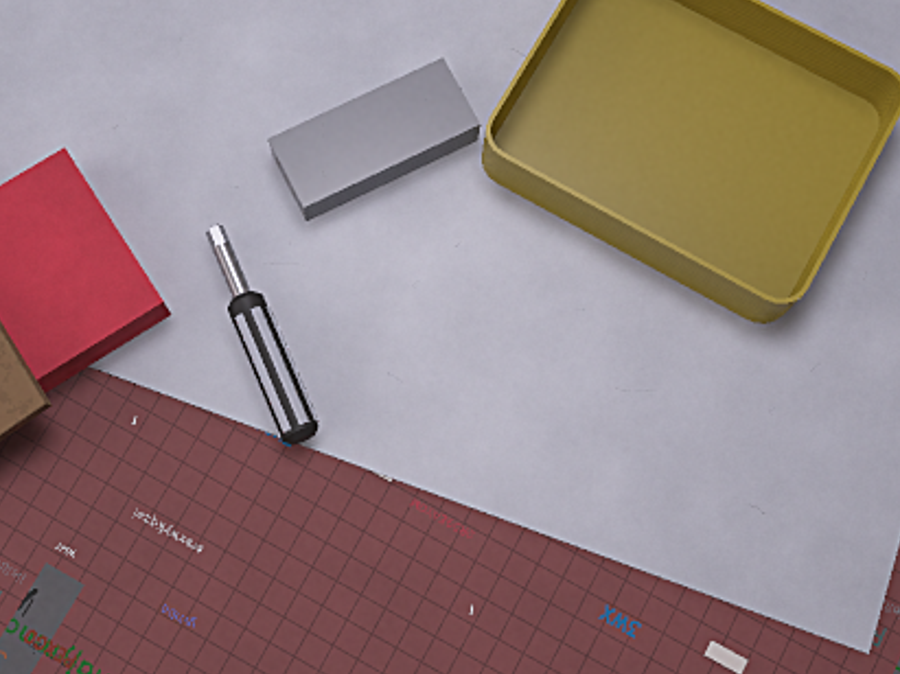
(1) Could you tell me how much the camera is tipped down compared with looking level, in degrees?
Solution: 76
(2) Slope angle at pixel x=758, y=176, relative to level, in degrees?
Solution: 0
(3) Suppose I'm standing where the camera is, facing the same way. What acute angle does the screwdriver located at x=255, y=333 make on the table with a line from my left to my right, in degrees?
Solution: 66
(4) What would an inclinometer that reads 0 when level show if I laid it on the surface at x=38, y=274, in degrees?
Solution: 0
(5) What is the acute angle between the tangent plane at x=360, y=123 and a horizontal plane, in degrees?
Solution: 0
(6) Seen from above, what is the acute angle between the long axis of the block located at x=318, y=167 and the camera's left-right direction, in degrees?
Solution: 27
